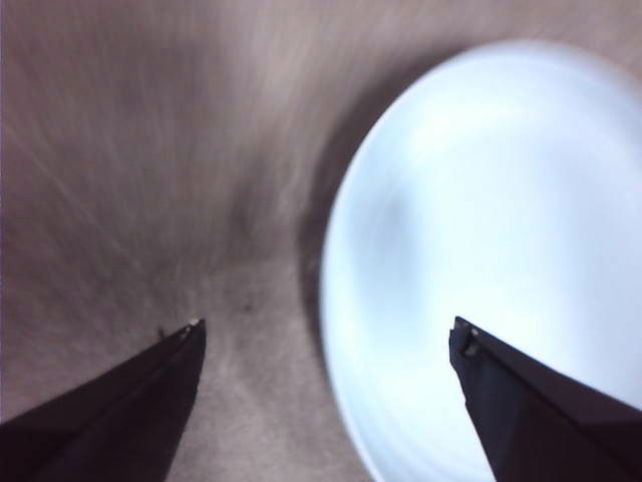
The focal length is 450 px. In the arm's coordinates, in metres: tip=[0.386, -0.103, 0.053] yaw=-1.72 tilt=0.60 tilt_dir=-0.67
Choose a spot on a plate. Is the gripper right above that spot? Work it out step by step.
Plate: pixel (487, 208)
Going straight down, the gripper lands at: (292, 328)
Gap right in the image ≈ 0.086 m
Gap up in the image ≈ 0.051 m
Image right, in the arm's axes = (cos(yaw), sin(yaw)) = (cos(-1.72), sin(-1.72)) = (-0.149, -0.989)
Image up, in the arm's axes = (-sin(yaw), cos(yaw)) = (0.989, -0.149)
Move = gap right · image right + gap up · image up = 0.086 · (-0.149, -0.989) + 0.051 · (0.989, -0.149) = (0.038, -0.093) m
Target = tip + move = (0.386, -0.103) + (0.038, -0.093) = (0.424, -0.196) m
Distance to move = √(0.038² + (-0.093)²) = 0.100 m
Lined up (within 0.02 m)? 0.100 ≥ 0.02, so no
